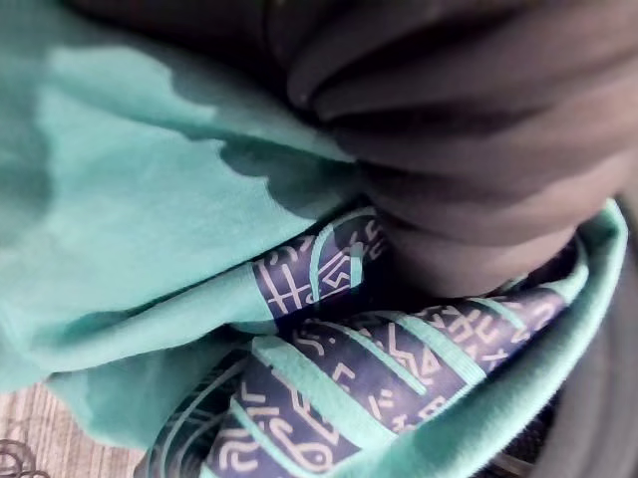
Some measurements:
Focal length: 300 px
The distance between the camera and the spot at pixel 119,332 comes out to 8 cm.
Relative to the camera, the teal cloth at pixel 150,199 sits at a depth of 7 cm.
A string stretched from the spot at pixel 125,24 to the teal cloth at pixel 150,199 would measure 4 cm.
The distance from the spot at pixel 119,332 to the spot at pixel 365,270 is 6 cm.
